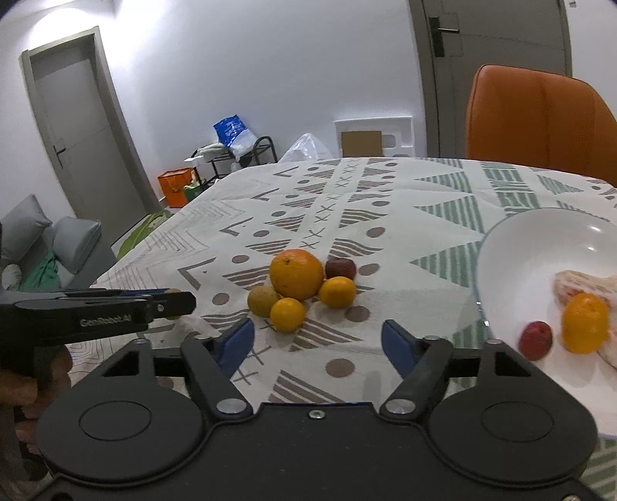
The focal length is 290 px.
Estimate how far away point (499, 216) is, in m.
0.26
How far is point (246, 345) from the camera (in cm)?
11.6
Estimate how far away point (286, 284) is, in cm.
22.0
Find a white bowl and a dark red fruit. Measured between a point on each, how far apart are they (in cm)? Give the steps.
White bowl: at (513, 247), depth ~ 18.9 cm
Dark red fruit: at (340, 269), depth ~ 22.6 cm
Offset across the image ~ 13.7 cm
Depth offset = 22.6 - 18.9 = 3.7 cm
Distance = sqrt(offset across the image**2 + depth offset**2) = sqrt(13.7**2 + 3.7**2) = 14.2 cm
